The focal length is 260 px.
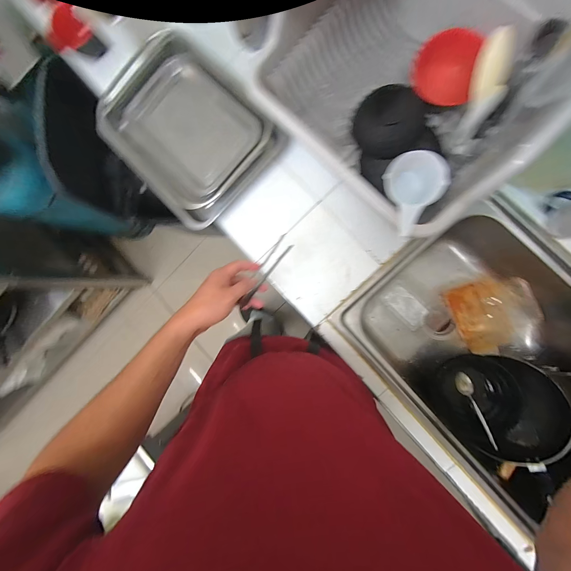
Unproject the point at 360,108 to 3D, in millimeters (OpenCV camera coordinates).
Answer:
(139, -326, 475)

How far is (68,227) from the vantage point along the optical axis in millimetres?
1054

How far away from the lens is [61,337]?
4.420 ft

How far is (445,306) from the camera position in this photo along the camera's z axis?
703mm

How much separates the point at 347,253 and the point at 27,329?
144.9 cm

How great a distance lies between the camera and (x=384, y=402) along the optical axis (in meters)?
0.551

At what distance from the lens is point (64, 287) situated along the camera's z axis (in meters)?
1.179

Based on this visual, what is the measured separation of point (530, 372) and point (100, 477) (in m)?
0.787

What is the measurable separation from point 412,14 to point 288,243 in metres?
0.487

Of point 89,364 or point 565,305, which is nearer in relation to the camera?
point 565,305

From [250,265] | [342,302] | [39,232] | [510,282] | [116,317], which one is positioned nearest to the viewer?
[250,265]

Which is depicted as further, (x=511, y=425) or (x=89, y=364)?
(x=89, y=364)

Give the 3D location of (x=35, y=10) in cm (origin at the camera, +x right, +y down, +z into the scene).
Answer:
(-59.7, -65.6, 61.4)

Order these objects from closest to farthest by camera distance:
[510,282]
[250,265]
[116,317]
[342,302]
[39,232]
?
[250,265] → [342,302] → [510,282] → [39,232] → [116,317]

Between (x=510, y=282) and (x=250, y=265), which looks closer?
(x=250, y=265)

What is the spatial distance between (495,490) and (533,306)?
405 millimetres

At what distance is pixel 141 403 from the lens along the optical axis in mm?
321

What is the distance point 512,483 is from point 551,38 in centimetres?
83.8

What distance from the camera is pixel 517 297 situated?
623 millimetres

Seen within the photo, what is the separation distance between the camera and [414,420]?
1.781 feet

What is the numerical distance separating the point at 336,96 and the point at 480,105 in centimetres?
24.8

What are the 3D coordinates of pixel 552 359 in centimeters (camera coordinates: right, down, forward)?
(68.1, 18.9, 65.6)

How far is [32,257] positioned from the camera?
102.3 cm
